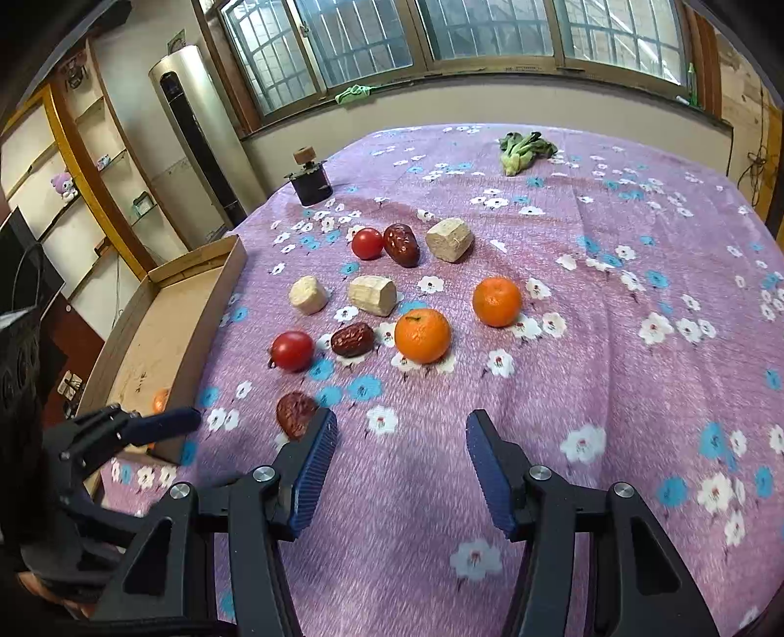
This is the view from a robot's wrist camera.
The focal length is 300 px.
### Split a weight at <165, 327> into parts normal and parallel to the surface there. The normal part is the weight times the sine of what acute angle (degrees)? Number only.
84

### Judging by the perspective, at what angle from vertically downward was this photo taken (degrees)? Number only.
45

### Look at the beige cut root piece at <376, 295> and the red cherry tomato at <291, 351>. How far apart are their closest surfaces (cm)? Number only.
4.3

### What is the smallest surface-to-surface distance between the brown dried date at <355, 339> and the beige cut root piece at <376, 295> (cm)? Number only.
1.8

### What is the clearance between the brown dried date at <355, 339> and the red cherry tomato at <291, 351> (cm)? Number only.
1.6

